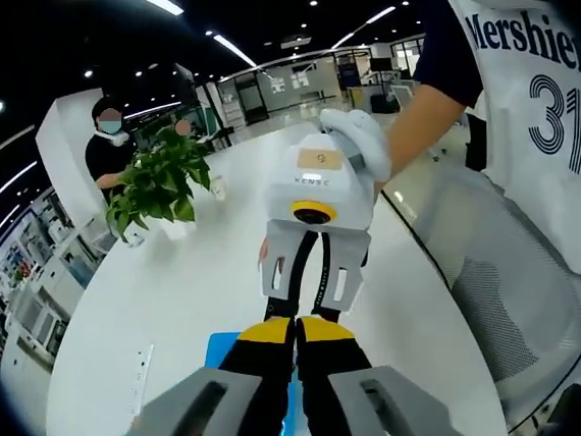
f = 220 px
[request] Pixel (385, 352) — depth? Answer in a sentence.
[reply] The z-distance from the camera to pixel (385, 352) is 9.1 inches.
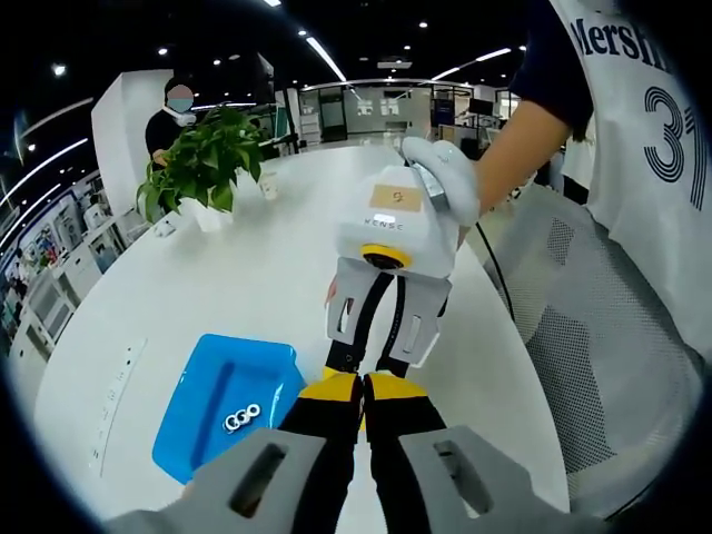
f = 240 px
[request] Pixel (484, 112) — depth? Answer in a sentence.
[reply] The z-distance from the camera to pixel (484, 112) is 137.4 inches.
